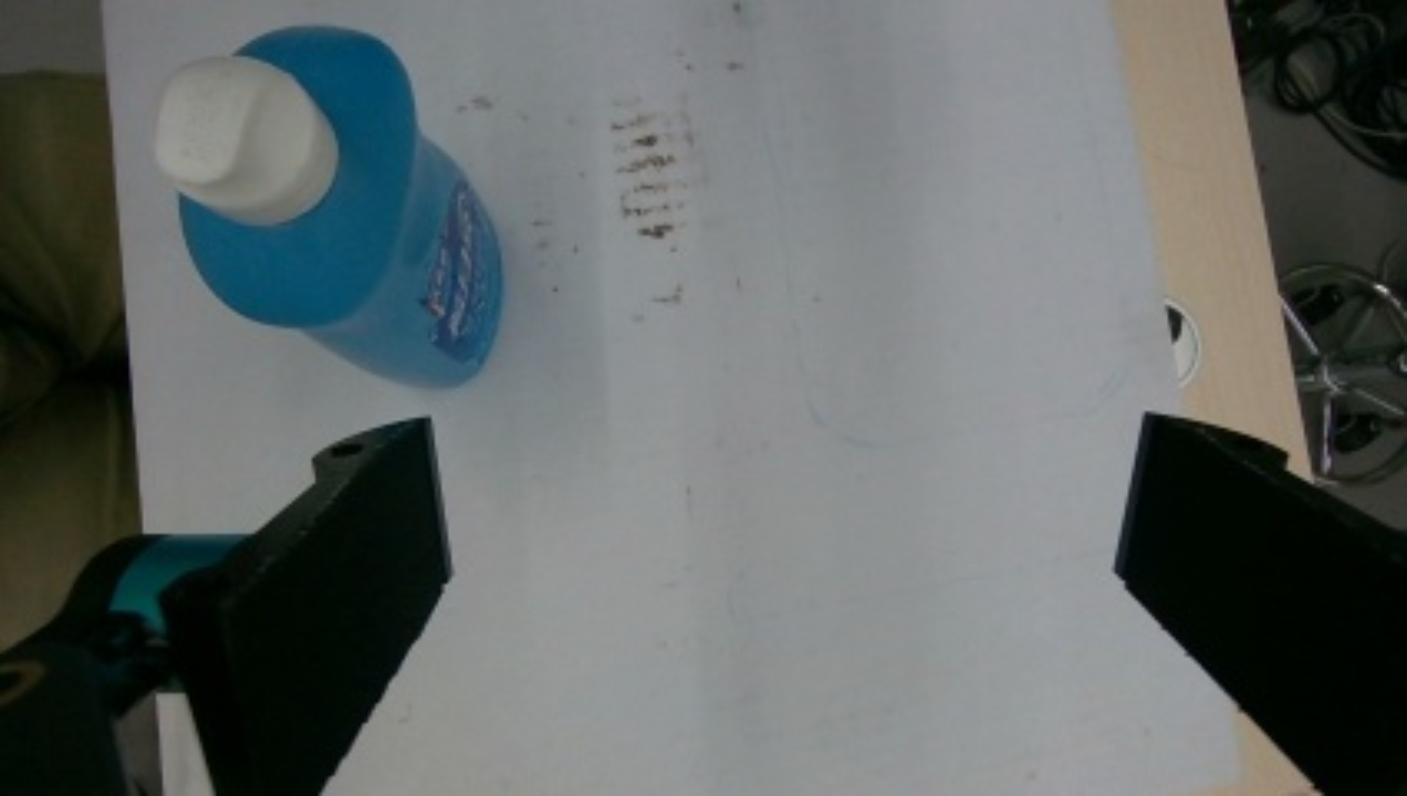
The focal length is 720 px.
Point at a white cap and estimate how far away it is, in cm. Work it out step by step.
Pixel: (247, 140)
Endpoints: (212, 206), (281, 69)
Size in the image = sqrt((281 - 212)^2 + (206 - 69)^2) = 153 px
Real size ≈ 3.1 cm
Distance from the camera = focal length * real size / size in the image = 720 * 3.1 / 153 = 14.6 cm
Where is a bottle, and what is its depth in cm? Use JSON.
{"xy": [333, 220], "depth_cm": 16.7}
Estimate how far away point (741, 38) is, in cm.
36.3
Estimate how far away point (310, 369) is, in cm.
32.4
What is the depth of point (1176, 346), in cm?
39.9
